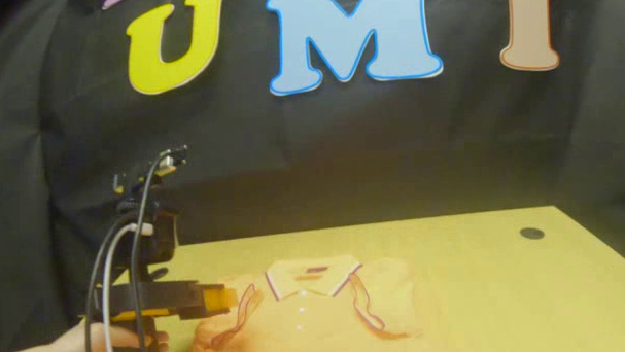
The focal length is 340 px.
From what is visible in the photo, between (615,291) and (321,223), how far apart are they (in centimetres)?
62.5

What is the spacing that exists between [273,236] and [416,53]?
1.793ft

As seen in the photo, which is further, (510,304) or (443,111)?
(443,111)

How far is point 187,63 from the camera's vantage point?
0.708m

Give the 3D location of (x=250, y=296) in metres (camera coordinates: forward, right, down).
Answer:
(0.499, -0.110, 0.212)

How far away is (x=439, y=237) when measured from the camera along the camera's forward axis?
61.5 cm

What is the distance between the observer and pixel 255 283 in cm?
55.2

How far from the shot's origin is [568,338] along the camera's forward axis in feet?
0.897

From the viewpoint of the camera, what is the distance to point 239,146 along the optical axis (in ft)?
2.394

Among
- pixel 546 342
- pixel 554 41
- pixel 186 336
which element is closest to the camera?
pixel 546 342

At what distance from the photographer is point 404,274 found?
0.488 meters

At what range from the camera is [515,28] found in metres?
0.546

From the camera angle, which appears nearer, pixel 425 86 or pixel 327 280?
pixel 327 280

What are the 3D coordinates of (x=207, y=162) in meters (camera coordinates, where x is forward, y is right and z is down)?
(0.749, -0.248, -0.047)

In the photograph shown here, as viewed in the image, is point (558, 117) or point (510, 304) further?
point (558, 117)

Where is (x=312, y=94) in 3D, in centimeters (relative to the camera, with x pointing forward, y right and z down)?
(67.9, -0.9, -19.5)

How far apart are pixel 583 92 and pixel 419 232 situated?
54.9 cm

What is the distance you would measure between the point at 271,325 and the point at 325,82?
52.3cm

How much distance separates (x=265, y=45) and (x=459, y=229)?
0.625 metres

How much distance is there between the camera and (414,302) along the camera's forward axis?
43.1 centimetres

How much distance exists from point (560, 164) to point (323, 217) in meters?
0.591

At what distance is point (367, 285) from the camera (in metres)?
0.481

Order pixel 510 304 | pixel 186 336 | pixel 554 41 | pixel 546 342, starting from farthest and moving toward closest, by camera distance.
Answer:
pixel 554 41
pixel 186 336
pixel 510 304
pixel 546 342
